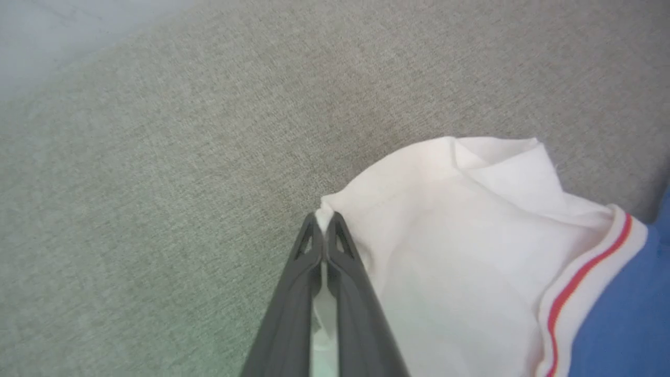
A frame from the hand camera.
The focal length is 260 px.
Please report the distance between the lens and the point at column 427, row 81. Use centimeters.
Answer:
13.7 cm
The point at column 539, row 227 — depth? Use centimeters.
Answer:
10.9 cm
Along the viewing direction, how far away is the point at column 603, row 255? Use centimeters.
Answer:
10.4 cm
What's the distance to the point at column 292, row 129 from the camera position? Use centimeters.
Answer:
12.9 cm
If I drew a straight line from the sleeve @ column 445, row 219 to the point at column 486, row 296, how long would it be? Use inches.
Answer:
1.4 in
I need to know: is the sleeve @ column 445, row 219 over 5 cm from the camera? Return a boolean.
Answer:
true
